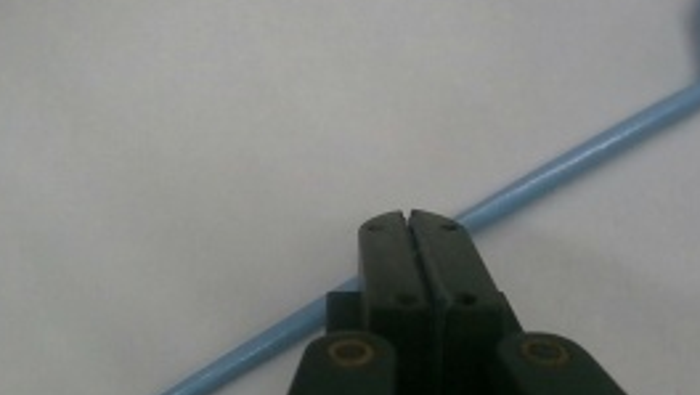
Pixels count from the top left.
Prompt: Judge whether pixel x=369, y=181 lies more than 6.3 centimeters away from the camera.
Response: Yep

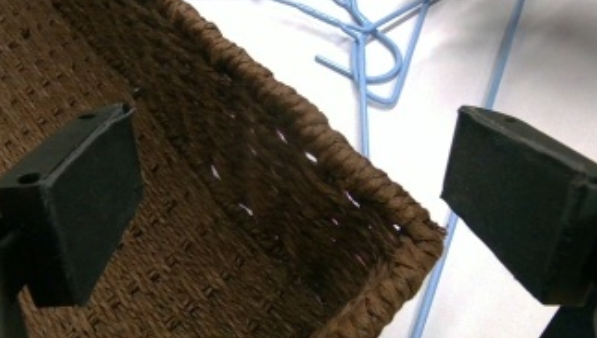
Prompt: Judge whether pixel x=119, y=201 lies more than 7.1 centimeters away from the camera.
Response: Yep

